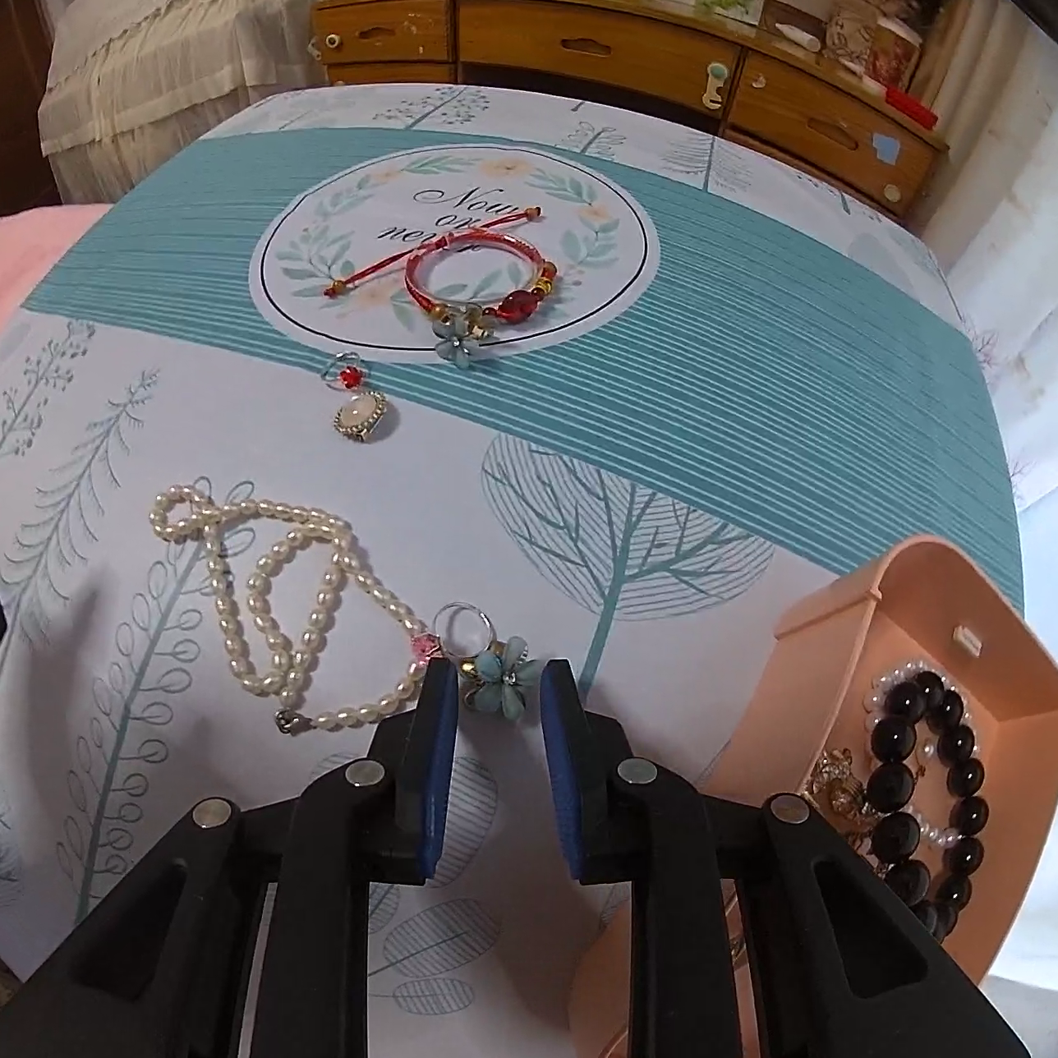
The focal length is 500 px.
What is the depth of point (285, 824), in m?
0.068
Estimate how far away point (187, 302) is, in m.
0.195
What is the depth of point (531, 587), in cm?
14.6
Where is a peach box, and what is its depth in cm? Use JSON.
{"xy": [894, 611], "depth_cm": 13.0}
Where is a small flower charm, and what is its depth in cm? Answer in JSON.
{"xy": [503, 673], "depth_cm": 13.5}
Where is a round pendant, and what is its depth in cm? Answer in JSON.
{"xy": [361, 414], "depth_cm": 16.2}
